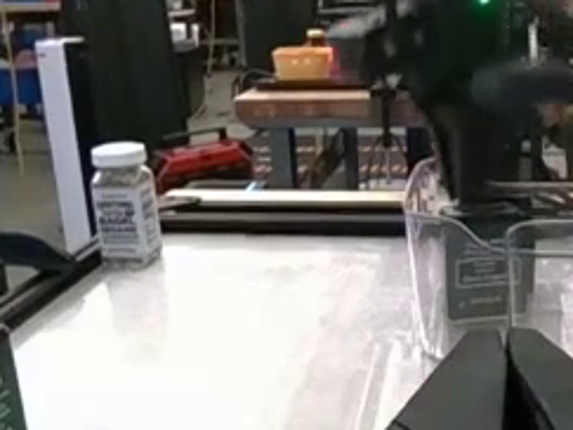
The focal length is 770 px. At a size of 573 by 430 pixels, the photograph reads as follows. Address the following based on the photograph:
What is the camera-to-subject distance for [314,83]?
2016mm

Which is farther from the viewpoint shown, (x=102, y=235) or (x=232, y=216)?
(x=232, y=216)

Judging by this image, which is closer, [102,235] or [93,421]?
[93,421]

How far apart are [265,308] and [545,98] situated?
12.01 inches

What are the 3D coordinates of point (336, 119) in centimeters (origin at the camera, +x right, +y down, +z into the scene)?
(12.4, -22.5, 182.7)

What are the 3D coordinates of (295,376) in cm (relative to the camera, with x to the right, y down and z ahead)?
(0.8, 10.8, 51.5)

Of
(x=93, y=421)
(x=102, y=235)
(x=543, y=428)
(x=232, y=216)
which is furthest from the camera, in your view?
(x=232, y=216)

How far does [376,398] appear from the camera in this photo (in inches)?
18.75

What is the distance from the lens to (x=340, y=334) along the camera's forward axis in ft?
1.860

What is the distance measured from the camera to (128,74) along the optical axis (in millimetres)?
3350

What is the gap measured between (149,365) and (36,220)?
344.7 cm

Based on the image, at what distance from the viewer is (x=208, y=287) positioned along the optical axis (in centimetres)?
67.9

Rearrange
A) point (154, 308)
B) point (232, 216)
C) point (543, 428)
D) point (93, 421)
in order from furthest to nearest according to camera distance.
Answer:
point (232, 216) → point (154, 308) → point (93, 421) → point (543, 428)

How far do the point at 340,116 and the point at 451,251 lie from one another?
53.75 inches

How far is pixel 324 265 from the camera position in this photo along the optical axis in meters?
0.706

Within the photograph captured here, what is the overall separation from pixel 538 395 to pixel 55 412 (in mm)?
466

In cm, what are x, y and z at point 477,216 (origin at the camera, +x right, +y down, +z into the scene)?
(12.1, 0.1, 47.3)

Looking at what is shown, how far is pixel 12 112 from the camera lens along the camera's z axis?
5.046m

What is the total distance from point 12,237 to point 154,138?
295.4cm

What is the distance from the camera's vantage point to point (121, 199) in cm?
72.3

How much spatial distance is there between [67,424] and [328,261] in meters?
0.298

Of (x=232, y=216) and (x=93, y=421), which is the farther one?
(x=232, y=216)

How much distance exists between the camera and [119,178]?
0.719 m
